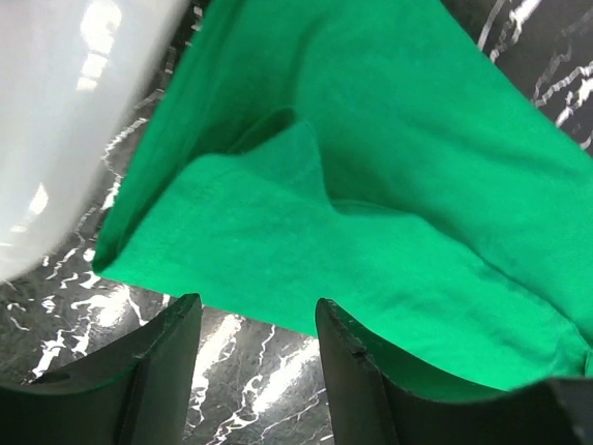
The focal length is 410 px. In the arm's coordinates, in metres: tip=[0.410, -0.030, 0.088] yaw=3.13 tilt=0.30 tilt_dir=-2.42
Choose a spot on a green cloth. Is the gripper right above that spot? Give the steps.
Green cloth: at (336, 150)
Going straight down, the gripper lands at: (233, 221)
Error right in the image ≈ 0.050 m
Error up in the image ≈ 0.030 m
Image right, in the arm's axes = (cos(yaw), sin(yaw)) = (cos(3.13), sin(3.13)) = (-1.000, 0.012)
Image up, in the arm's axes = (-sin(yaw), cos(yaw)) = (-0.012, -1.000)
Move = error right * image right + error up * image up = 0.050 * (-1.000, 0.012) + 0.030 * (-0.012, -1.000) = (-0.050, -0.029) m
Goal = tip + move = (0.410, -0.030) + (-0.050, -0.029) = (0.360, -0.059) m
Length of the move = sqrt((-0.050)^2 + (-0.029)^2) = 0.058 m
Lined up (within 0.02 m)? 0.058 >= 0.02, so no
